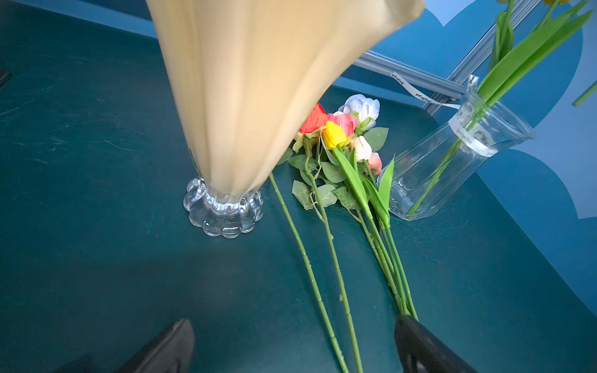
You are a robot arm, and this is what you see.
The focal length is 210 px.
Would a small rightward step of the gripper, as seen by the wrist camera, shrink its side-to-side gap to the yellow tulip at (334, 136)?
Yes.
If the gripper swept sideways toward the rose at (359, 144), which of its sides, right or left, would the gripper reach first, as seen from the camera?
Left.
